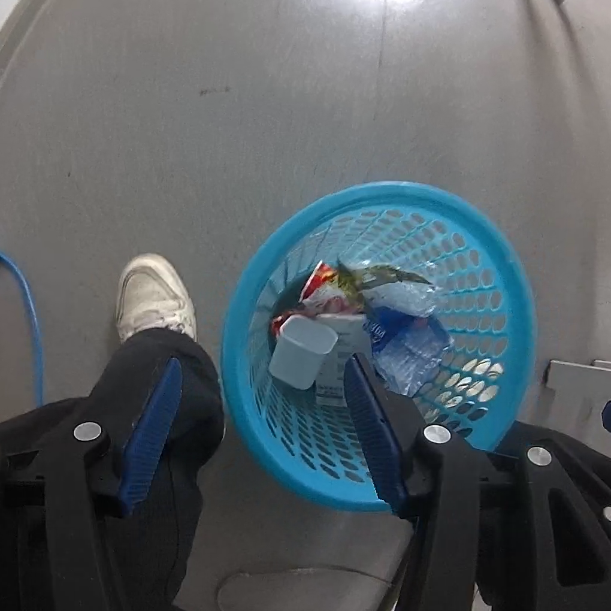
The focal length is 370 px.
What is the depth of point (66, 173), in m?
0.50
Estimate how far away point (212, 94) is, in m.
0.52
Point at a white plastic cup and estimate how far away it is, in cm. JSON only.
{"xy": [304, 341], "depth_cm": 40.0}
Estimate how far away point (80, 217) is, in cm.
49.7
